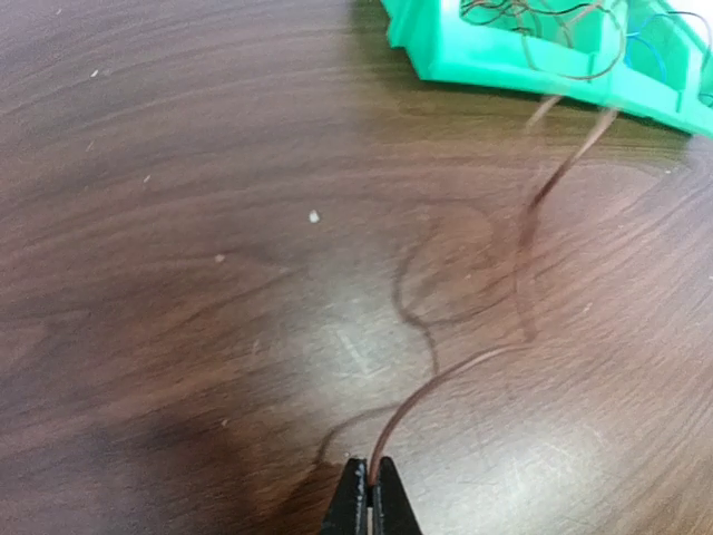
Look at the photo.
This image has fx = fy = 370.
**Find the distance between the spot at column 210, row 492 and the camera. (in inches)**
About 3.9in.

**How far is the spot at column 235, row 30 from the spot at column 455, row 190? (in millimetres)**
About 154mm.

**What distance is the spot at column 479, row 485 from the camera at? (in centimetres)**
About 11.7cm.

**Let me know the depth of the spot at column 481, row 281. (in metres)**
About 0.147m.

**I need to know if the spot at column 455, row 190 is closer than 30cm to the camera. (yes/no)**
Yes.

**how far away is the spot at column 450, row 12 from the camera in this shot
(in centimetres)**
About 13.6cm.

